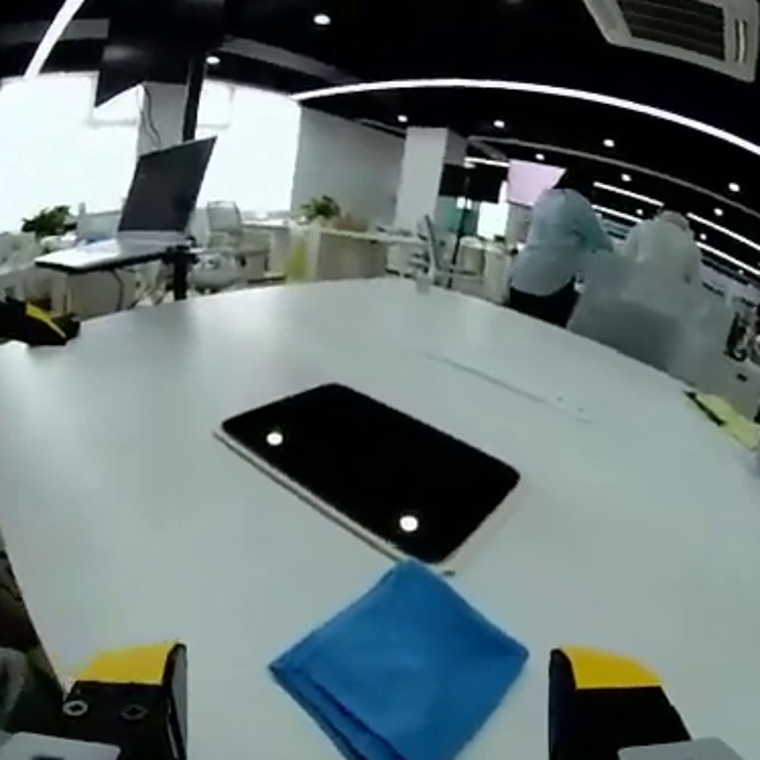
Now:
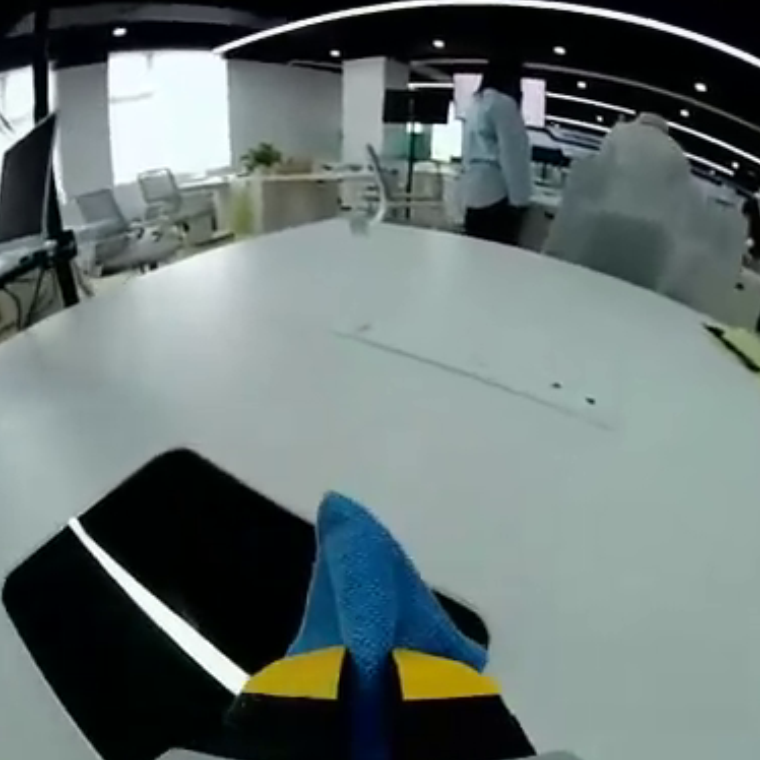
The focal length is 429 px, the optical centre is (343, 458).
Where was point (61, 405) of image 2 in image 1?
[228, 352]
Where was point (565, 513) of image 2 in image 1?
[558, 448]
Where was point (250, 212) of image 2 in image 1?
[306, 259]
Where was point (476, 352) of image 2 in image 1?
[509, 375]
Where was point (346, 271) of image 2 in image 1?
[417, 316]
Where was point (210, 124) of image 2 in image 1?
[278, 168]
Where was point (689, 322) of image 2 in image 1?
[672, 387]
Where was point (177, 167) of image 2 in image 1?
[243, 203]
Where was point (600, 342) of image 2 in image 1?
[594, 385]
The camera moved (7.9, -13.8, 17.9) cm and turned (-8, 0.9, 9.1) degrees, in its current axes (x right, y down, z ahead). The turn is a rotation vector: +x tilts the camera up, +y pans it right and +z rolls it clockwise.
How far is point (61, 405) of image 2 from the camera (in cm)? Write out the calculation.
Match in image 1: (228, 352)
Lens distortion: too large to triangulate
Estimated depth ≈ 34.0 cm
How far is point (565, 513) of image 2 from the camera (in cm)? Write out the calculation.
Match in image 1: (558, 448)
Lens distortion: too large to triangulate
Estimated depth ≈ 23.8 cm
